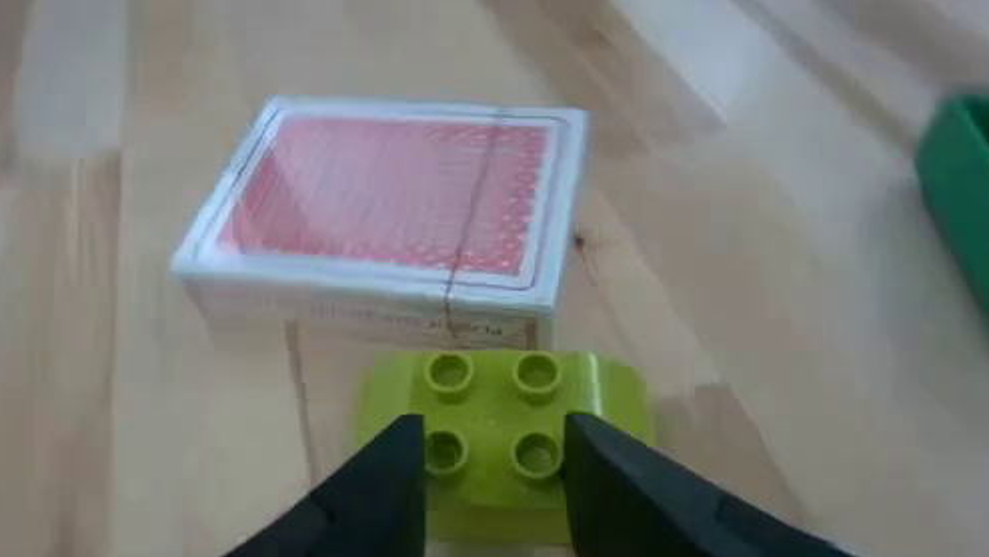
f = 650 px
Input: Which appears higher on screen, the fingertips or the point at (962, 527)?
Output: The fingertips
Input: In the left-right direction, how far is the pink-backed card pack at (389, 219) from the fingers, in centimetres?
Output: Left: 2.3cm
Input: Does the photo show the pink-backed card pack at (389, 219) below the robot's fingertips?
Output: No
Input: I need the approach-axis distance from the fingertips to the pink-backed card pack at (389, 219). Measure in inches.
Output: 2.3in
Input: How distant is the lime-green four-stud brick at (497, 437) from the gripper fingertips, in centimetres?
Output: 0.5cm
